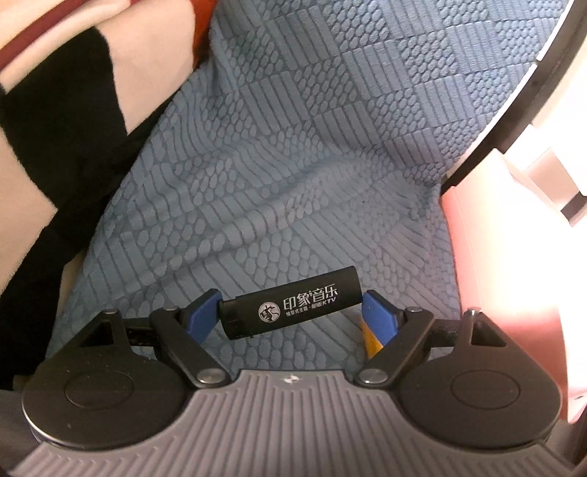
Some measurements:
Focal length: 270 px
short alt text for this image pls Gripper over blue-grey quilted fabric
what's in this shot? A two-fingered gripper with blue tips holds a small black item with white Chinese lettering over a blue-grey quilted fabric, with a patterned cloth on the left and a pale pink box-like object on the right.
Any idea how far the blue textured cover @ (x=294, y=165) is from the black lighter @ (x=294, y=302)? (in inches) 6.6 inches
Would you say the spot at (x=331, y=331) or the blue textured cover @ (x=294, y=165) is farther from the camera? The blue textured cover @ (x=294, y=165)
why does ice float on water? Ice is less dense than liquid water because its molecules lock into a more open structure when it freezes.
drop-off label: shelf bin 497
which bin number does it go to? Bin 497
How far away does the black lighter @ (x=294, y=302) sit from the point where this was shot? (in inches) 5.1 inches
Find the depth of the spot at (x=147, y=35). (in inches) 6.2 inches
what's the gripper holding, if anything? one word Lighter
